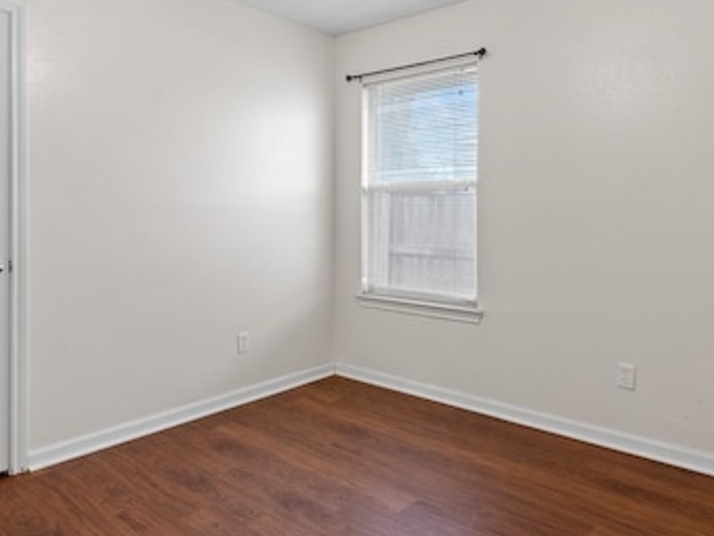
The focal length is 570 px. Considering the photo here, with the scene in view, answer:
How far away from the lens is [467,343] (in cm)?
351

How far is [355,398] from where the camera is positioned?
3.67 metres

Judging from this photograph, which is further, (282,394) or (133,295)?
(282,394)

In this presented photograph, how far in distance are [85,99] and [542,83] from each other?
2.38m

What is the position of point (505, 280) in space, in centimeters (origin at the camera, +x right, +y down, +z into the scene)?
(84, 6, 333)

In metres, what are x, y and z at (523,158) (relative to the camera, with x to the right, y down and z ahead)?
(0.92, -0.62, 3.21)

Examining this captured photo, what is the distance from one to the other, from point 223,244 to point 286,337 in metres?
0.82

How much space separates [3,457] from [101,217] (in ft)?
3.85

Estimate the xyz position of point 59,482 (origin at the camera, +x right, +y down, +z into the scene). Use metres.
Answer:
(-1.31, 0.94, 2.46)

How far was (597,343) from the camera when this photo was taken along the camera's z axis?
304 cm

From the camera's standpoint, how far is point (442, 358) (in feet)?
11.9

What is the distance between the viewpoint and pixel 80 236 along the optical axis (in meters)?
2.68

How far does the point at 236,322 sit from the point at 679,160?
2.51 m

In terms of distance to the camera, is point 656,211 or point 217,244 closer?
point 656,211

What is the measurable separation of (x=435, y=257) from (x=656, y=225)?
127cm

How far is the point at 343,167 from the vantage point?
4.04 metres

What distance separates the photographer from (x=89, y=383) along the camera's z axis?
277cm

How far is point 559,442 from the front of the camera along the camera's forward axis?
306 cm

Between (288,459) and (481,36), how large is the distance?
2555 millimetres

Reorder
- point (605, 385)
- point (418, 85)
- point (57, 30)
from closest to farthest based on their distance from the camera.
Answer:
1. point (57, 30)
2. point (605, 385)
3. point (418, 85)

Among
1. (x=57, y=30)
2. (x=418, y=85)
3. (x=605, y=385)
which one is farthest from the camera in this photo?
(x=418, y=85)

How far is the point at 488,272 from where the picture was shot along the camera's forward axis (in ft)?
11.1

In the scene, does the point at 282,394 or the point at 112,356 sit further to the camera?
the point at 282,394
